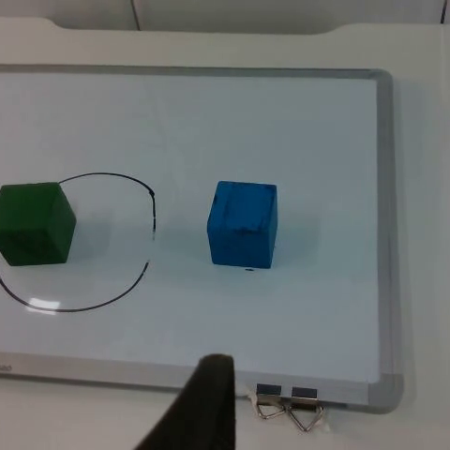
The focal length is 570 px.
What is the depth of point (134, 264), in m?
0.475
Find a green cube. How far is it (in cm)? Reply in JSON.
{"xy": [31, 222], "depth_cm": 44.5}
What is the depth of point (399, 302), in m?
0.436
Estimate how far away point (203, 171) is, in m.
0.543
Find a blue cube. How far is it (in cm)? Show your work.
Pixel: (242, 225)
Edges: (239, 266), (245, 183)
Size in the image = sqrt((245 - 239)**2 + (266 - 183)**2) = 83 px
Real size ~ 6.7 cm
Depth = focal length * real size / size in the image = 570 * 6.7 / 83 = 46.0 cm
